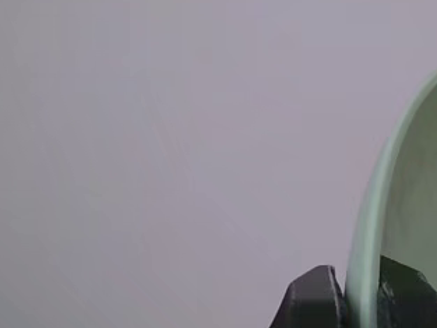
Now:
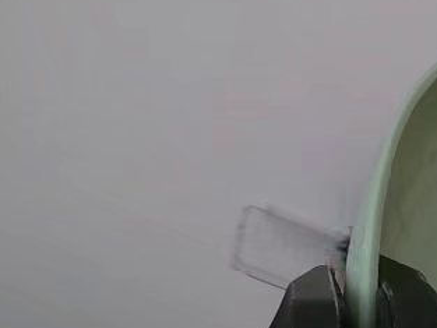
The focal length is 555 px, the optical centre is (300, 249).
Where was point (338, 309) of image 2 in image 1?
on the gripper
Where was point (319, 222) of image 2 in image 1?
out of view
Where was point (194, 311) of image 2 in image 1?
out of view
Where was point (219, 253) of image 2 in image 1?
out of view
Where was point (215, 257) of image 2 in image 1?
out of view
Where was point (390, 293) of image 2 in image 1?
on the gripper
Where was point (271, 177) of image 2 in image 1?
out of view
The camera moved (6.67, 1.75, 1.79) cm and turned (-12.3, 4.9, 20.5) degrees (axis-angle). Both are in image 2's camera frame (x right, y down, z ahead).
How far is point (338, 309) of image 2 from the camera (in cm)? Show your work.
Match in image 1: it moves with the camera, so can't triangulate
Depth by eye ≈ 7.4 cm
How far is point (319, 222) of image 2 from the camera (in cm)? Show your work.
Match in image 1: out of view, so can't triangulate
Depth by eye ≈ 74.8 cm
